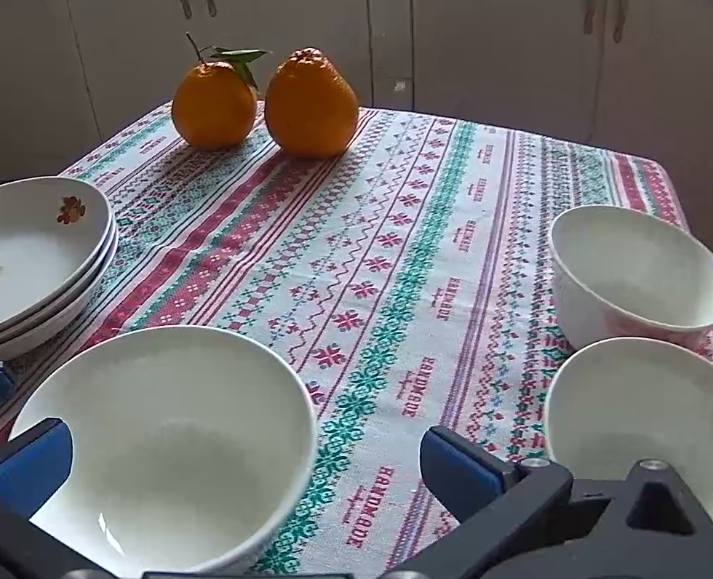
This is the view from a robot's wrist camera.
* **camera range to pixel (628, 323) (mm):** 223
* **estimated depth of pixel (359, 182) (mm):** 426
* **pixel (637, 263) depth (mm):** 295
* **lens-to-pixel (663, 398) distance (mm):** 209
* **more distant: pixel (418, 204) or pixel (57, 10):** pixel (57, 10)
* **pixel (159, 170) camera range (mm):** 452
